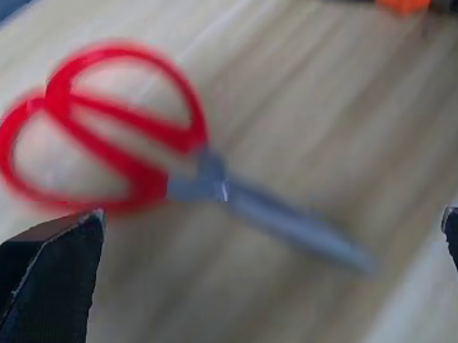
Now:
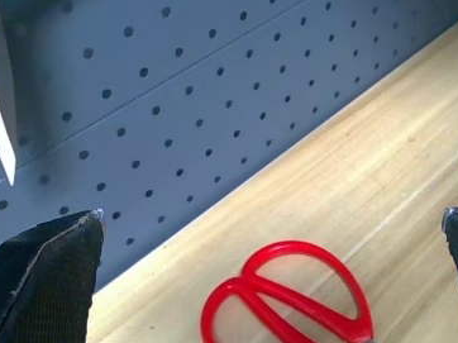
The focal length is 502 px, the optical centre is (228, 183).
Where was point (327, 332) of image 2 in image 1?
[155, 144]
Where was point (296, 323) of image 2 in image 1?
[119, 139]
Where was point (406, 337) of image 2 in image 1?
[246, 140]
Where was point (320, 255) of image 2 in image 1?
[149, 59]
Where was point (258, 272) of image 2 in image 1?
[71, 85]
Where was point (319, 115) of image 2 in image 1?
out of view
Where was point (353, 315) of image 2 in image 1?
[186, 123]
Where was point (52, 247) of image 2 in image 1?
on the gripper
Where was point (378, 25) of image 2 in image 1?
out of view
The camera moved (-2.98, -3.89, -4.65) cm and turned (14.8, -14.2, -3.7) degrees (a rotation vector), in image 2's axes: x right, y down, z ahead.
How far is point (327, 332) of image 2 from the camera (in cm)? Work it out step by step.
Match in image 1: (155, 144)
Lens distortion: small
With the camera's turn undone = (155, 144) rotated by (-14.8, 14.2, 3.7) degrees = (279, 275)
Disparity in y = 275 - 332 = -57 px
Pixels from centre = 275 - 183 = 92 px
Depth = (focal length * move down - pixels from centre * move ahead) / disparity = (502 * (-3.89) - 92 * (-4.65)) / (-57) = (-1952.78 - (-427.8)) / (-57) = -1524.98 / (-57) = 26.8 cm
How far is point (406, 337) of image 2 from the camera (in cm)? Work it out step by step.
Match in image 1: (246, 140)
Lens distortion: small
With the camera's turn undone = (246, 140) rotated by (-14.8, 14.2, 3.7) degrees = (375, 278)
Disparity in y = 278 - 337 = -59 px
Pixels from centre = 278 - 183 = 95 px
Depth = (focal length * move down - pixels from centre * move ahead) / disparity = (502 * (-3.89) - 95 * (-4.65)) / (-59) = (-1952.78 - (-441.75)) / (-59) = -1511.03 / (-59) = 25.6 cm
